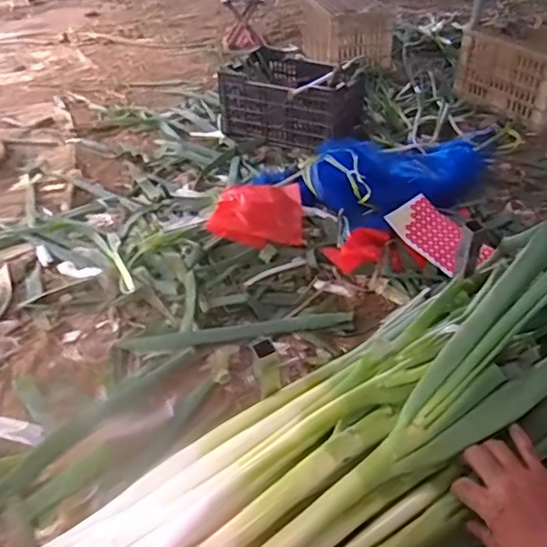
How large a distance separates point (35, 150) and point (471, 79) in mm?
1706

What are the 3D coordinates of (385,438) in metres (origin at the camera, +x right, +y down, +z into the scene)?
(0.121, 0.171, 0.586)

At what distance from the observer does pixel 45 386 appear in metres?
1.21

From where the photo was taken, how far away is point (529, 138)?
2052 mm

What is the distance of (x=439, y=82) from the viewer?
2272 millimetres

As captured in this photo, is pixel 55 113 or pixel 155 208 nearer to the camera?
pixel 155 208

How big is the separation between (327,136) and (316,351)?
0.83 meters

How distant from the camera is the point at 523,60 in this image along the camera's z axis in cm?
196.1

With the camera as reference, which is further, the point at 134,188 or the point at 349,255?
the point at 134,188

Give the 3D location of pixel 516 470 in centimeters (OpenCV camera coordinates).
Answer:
(23.7, 18.9, 52.8)

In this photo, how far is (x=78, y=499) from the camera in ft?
3.37

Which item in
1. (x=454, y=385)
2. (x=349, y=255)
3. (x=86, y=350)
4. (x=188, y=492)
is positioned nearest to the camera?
(x=454, y=385)

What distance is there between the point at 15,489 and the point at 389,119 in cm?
163.3

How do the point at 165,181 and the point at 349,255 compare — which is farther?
the point at 165,181

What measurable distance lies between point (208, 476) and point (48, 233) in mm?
1093

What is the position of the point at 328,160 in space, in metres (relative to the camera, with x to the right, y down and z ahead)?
(0.160, -0.329, 1.539)

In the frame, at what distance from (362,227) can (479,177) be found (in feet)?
1.75

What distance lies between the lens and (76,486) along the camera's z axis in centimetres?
104.3

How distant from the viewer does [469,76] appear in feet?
7.15

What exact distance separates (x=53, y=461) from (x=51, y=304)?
419 mm

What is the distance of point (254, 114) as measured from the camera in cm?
192.2

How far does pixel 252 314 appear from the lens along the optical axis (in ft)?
4.37

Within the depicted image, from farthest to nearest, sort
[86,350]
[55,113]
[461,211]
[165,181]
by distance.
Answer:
[55,113] > [165,181] > [461,211] > [86,350]
